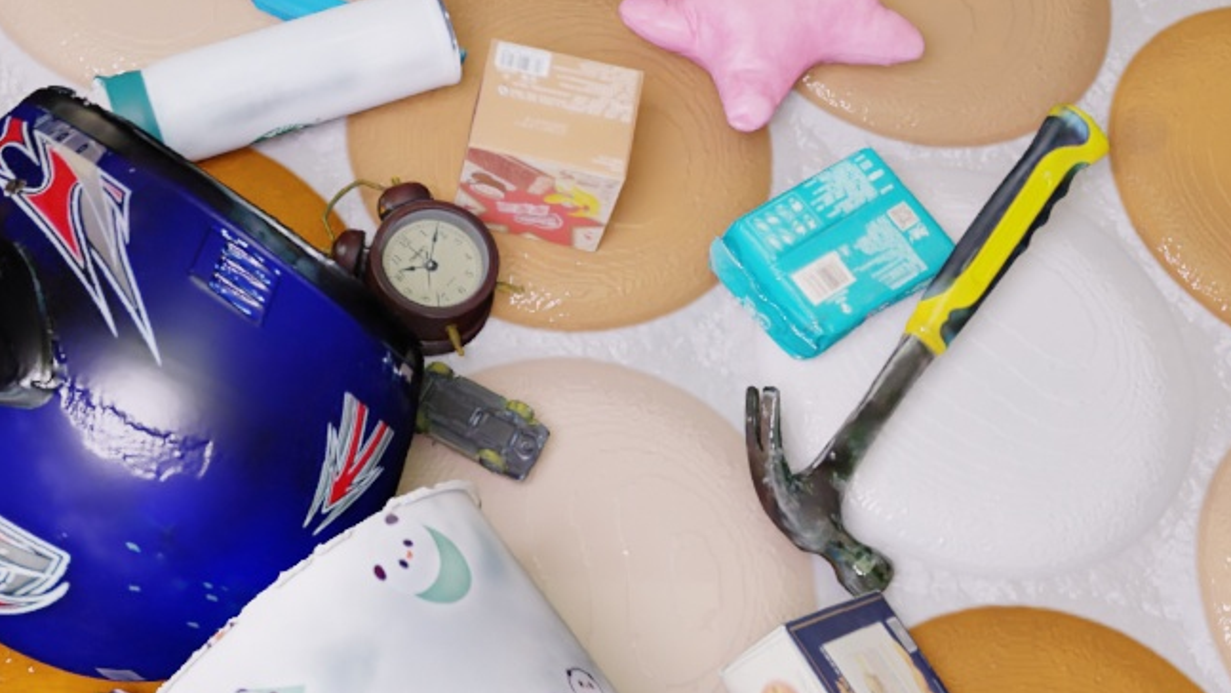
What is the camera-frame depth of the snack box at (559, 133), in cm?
104.2
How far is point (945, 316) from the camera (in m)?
0.993
